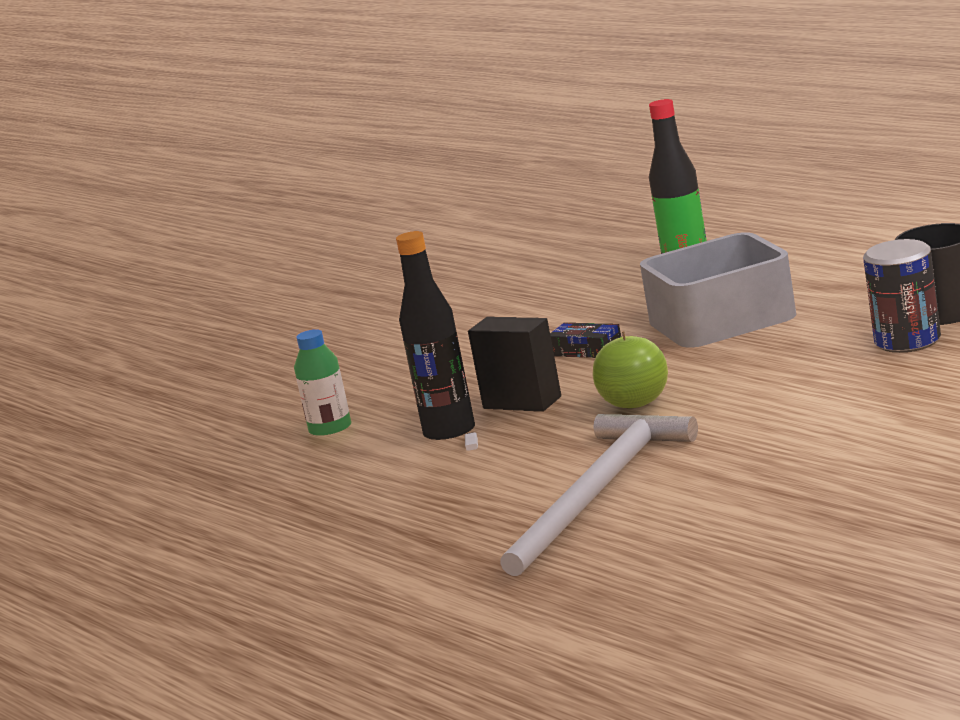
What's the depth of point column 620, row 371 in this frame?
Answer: From the look of it, point column 620, row 371 is 2.36 m from the camera.
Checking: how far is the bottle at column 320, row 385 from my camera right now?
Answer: The camera sees the bottle at column 320, row 385 at a depth of 2.48 m.
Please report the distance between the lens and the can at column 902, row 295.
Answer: In this image, the depth of the can at column 902, row 295 is roughly 2.38 m.
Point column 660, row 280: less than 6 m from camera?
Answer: yep
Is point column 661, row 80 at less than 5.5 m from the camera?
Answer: yep
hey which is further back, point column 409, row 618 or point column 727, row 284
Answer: Of point column 409, row 618 and point column 727, row 284, the one sitting further away is point column 727, row 284.
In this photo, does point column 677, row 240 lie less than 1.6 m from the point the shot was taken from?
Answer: nope
